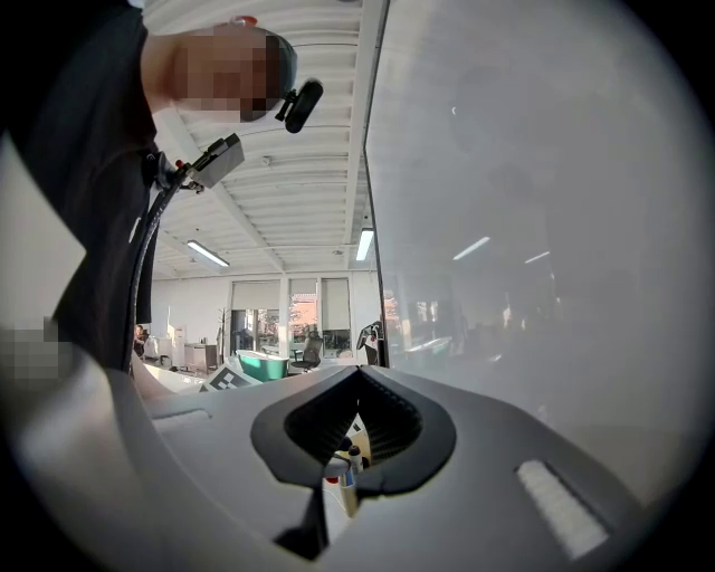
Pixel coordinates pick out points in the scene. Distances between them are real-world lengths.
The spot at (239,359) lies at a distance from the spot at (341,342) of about 2.07 metres.
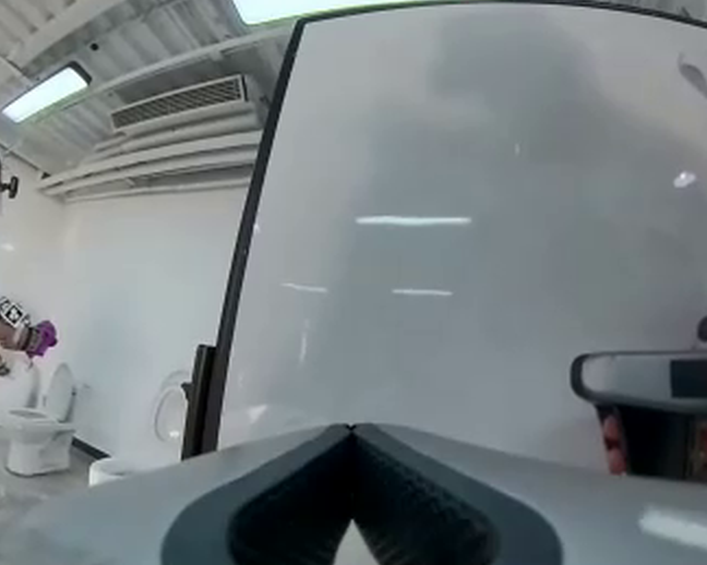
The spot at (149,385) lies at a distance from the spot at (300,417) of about 2.10 metres.
